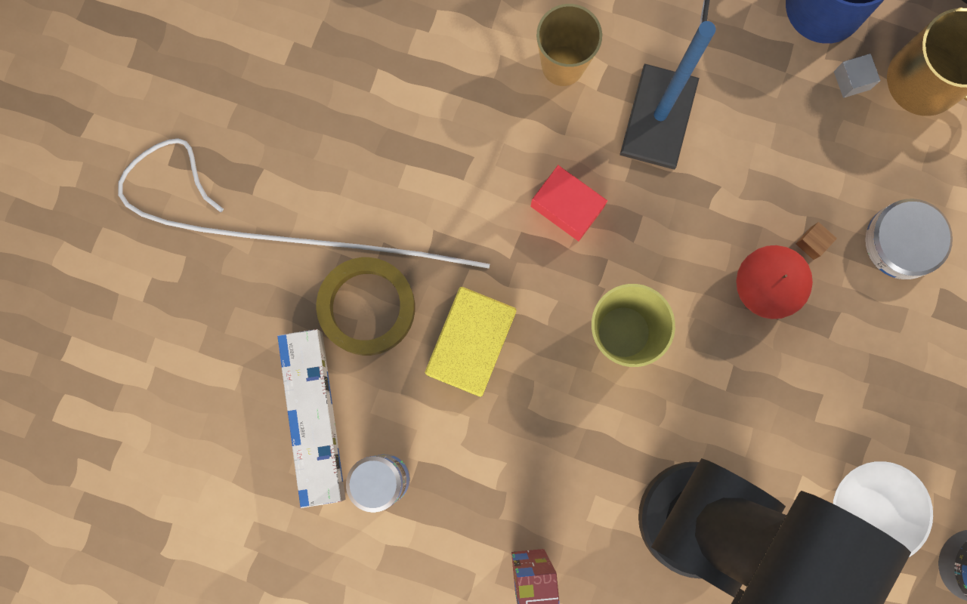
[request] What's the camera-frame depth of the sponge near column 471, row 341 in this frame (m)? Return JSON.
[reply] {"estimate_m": 1.151}
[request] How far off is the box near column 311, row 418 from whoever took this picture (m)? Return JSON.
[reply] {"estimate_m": 1.129}
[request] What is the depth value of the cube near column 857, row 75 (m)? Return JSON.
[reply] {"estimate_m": 1.180}
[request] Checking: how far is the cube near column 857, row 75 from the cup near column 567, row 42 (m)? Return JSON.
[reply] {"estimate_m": 0.320}
